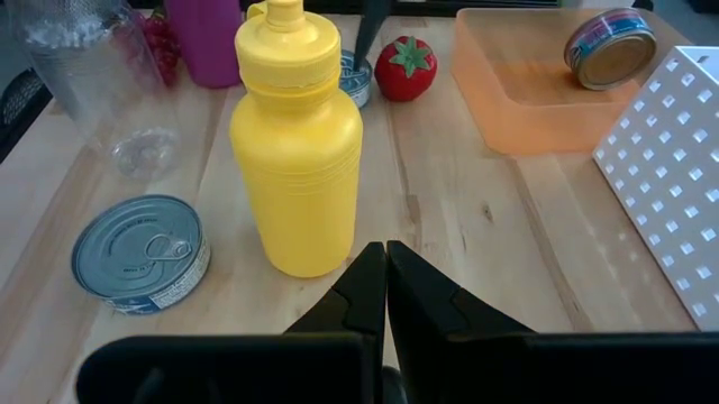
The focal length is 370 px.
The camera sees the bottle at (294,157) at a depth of 18.4 centimetres.
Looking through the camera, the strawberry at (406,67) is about 37.7 centimetres away.
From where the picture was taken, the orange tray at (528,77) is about 46.2 centimetres away.
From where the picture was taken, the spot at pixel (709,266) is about 25.9 centimetres away.
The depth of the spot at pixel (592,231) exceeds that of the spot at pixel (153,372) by 28.6 centimetres.
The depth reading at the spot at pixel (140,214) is 27.4 centimetres.
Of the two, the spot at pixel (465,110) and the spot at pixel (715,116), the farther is the spot at pixel (465,110).
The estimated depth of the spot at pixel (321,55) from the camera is 15.3 centimetres.
